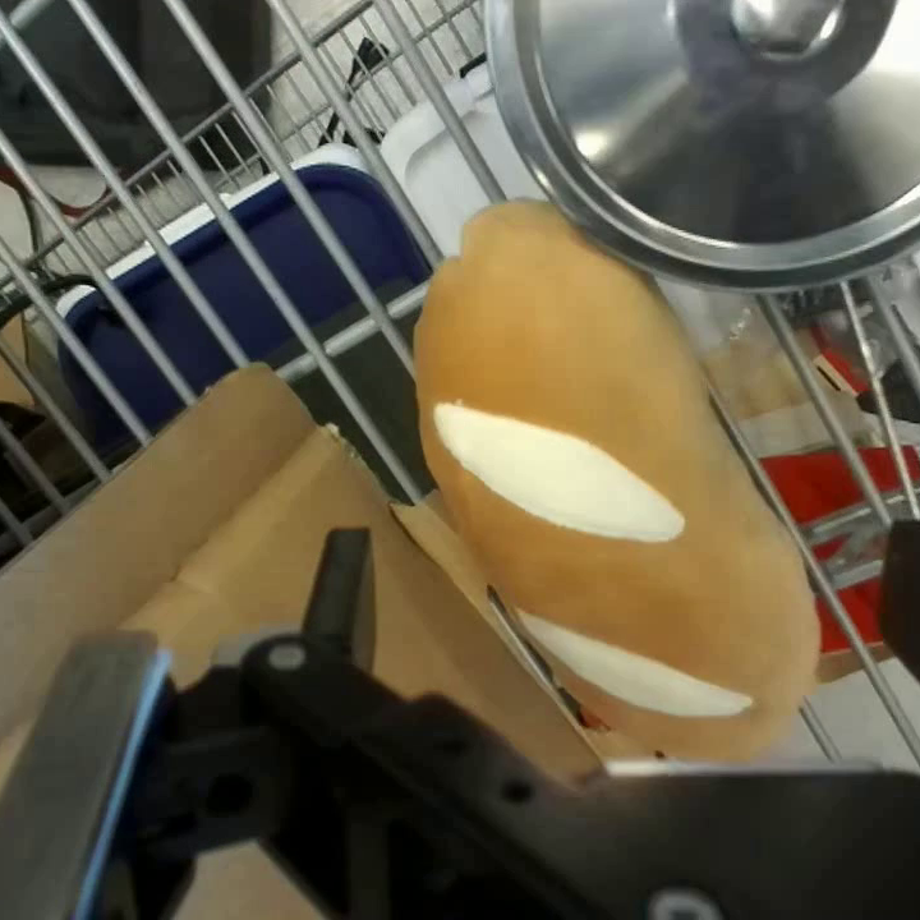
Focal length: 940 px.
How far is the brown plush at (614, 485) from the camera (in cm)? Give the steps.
True size ≈ 5.4 cm
Edge pixels: (478, 557), (720, 430)
Size in the image = √((720 − 478)² + (557 − 430)²) = 273 px
Distance = focal length × true size ÷ size in the image = 940 × 5.4 ÷ 273 = 18.6 cm
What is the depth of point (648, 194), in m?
0.168
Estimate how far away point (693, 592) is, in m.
0.179
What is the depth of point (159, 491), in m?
0.202
